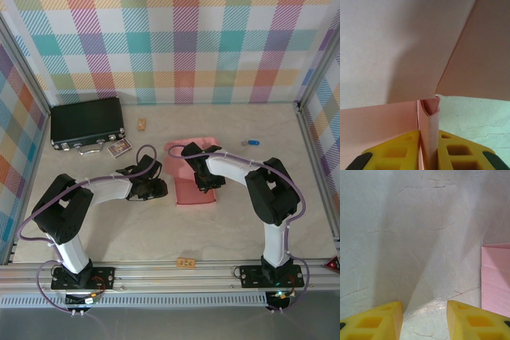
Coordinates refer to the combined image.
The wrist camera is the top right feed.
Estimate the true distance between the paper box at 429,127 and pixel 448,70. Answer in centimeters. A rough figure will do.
5
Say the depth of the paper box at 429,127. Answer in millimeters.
69
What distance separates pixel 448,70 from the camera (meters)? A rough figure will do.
0.10
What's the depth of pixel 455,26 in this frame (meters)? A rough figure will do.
0.09
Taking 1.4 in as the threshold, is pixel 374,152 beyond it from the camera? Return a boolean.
True
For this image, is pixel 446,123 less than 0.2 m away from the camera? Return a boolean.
True
